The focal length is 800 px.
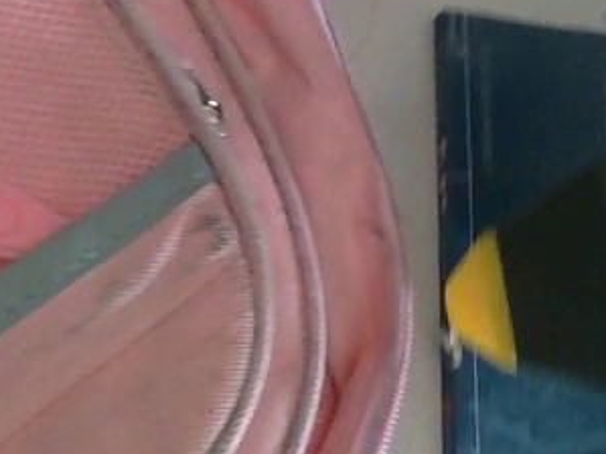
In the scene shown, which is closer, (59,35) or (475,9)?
(59,35)

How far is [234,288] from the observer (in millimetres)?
170

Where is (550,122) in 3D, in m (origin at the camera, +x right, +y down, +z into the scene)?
(0.100, -0.042, 0.316)

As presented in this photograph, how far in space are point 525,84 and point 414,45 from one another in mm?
49

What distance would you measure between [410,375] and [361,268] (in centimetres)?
8.3

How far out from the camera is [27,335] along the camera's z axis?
0.156 meters

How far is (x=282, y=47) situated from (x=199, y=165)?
62mm

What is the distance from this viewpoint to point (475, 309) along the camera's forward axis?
8.85 inches

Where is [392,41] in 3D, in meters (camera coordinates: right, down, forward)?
(0.034, -0.071, 0.301)

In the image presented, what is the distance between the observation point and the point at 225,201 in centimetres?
17.2

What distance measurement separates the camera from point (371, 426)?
217 mm

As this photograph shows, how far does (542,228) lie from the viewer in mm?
206

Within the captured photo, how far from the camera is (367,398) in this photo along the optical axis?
0.717 feet

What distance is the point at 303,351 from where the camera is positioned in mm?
194

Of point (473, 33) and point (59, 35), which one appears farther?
point (473, 33)

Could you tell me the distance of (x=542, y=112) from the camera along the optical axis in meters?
0.316

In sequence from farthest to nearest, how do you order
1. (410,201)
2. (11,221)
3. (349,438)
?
1. (410,201)
2. (349,438)
3. (11,221)

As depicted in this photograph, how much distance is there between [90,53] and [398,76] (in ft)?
0.503

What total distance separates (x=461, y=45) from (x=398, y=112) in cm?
3.9

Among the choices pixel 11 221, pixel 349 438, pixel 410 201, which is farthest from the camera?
pixel 410 201

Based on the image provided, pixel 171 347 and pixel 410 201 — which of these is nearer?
pixel 171 347

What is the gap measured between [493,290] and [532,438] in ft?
0.358

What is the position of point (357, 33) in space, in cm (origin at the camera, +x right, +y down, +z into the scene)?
(2.1, -7.3, 29.6)
